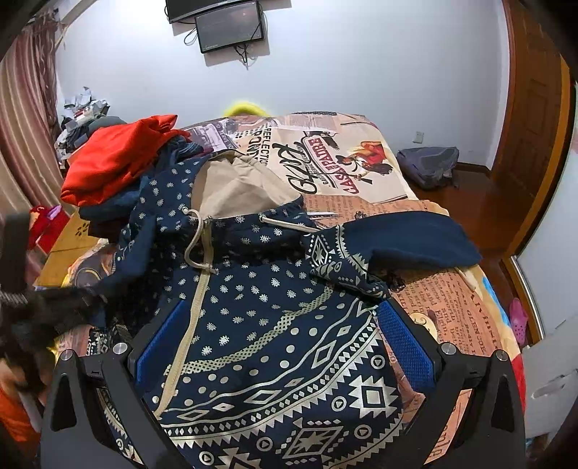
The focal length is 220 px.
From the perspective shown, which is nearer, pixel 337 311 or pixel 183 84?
pixel 337 311

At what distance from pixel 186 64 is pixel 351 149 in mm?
1247

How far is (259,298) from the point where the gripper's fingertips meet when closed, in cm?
13.4

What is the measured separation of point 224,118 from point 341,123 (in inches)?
16.44

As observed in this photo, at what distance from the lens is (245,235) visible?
0.876 ft

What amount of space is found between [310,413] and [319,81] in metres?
1.46

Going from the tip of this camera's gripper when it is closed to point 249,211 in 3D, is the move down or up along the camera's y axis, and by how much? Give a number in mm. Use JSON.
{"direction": "up", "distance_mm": 73}

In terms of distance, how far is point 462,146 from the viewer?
1.21 m

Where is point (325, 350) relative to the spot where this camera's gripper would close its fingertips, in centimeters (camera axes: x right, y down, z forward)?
(3.2, 5.1, 2.8)

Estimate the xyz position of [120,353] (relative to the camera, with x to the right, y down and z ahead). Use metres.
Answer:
(-0.062, 0.043, 0.060)

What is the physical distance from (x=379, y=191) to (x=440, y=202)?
99.8 centimetres

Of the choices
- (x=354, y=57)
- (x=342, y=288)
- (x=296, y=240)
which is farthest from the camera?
(x=354, y=57)

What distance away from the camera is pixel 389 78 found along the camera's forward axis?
39.26 inches

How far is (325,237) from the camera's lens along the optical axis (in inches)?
10.69

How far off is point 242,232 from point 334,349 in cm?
17.1

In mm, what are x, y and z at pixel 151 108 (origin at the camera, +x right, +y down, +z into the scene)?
(-946, -945, 1200)

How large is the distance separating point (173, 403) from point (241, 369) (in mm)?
71

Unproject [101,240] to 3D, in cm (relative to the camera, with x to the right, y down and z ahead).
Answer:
(-46.8, 0.4, 43.8)

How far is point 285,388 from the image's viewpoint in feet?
0.46

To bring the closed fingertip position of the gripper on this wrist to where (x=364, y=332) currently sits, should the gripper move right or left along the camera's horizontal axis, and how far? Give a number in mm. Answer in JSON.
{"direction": "right", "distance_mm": 64}

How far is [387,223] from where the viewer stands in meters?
0.28

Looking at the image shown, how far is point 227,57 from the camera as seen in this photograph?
3.228ft

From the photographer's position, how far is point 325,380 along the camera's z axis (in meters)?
0.14

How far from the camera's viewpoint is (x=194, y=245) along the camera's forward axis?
0.26 meters

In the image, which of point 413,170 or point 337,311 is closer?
point 337,311

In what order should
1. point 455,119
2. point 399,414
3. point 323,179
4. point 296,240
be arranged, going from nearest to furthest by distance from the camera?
point 399,414
point 296,240
point 323,179
point 455,119

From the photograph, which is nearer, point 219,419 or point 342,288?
point 219,419
